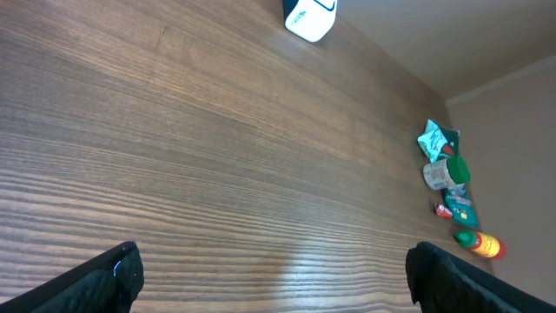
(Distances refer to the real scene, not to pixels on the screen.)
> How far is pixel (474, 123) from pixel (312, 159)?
28.1 inches
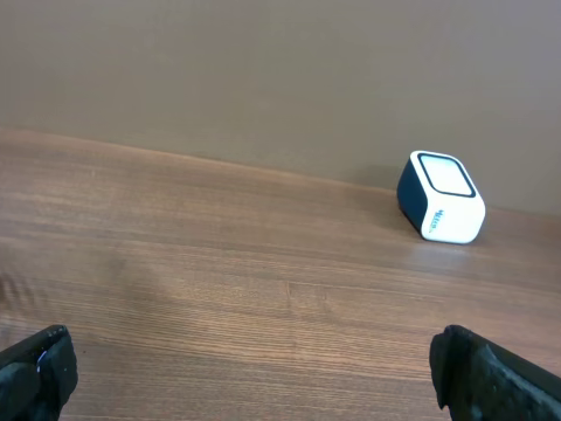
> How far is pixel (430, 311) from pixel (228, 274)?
8.4 inches
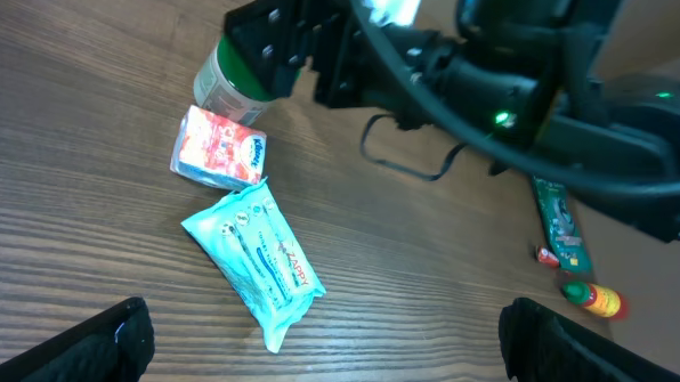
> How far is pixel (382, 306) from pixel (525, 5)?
12.4 inches
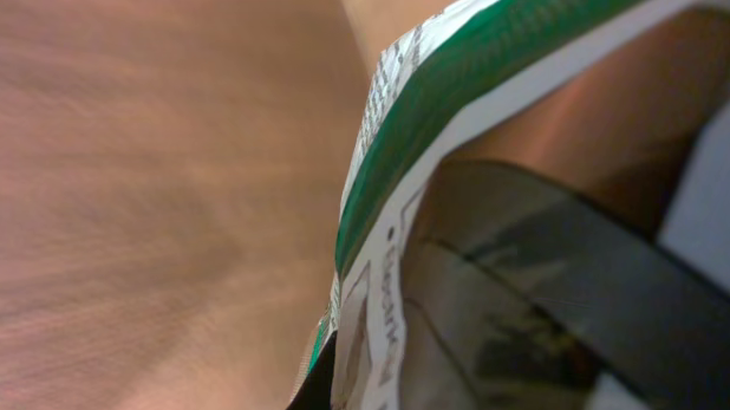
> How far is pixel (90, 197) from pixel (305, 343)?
6.2 inches
